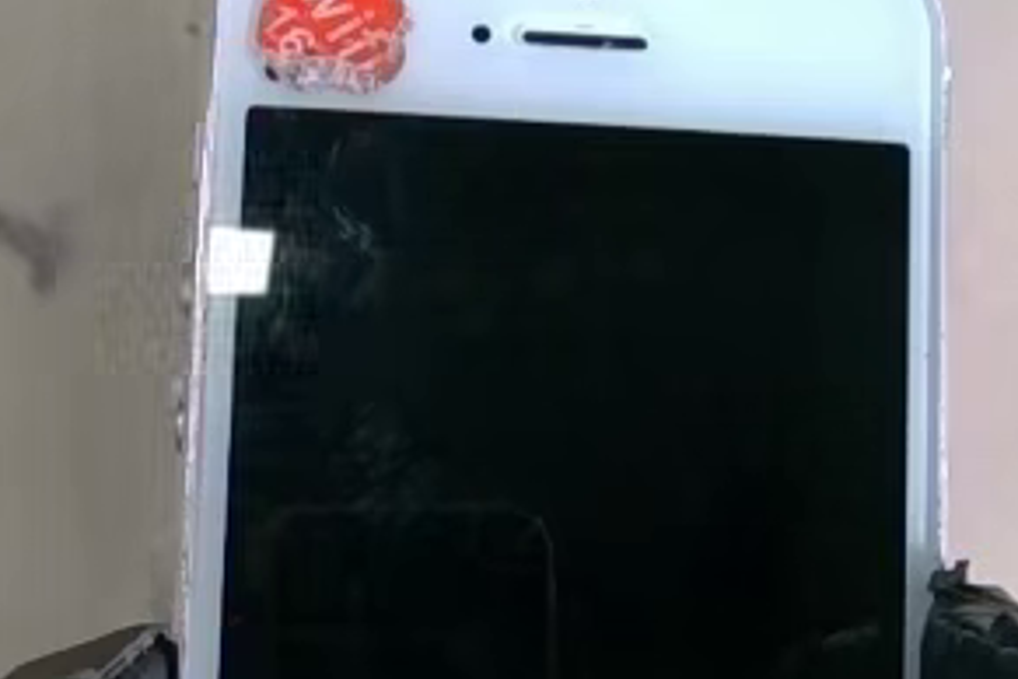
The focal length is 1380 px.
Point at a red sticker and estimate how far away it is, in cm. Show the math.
Pixel: (330, 12)
Endpoints: (255, 14), (408, 33)
Apparent span = sqrt((408 - 255)^2 + (33 - 14)^2) = 154 px
Real span ≈ 1.1 cm
Depth = focal length * real span / apparent span = 1380 * 1.1 / 154 = 9.9 cm
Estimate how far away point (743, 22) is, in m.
0.103
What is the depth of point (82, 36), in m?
0.114
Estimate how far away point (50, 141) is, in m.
0.113
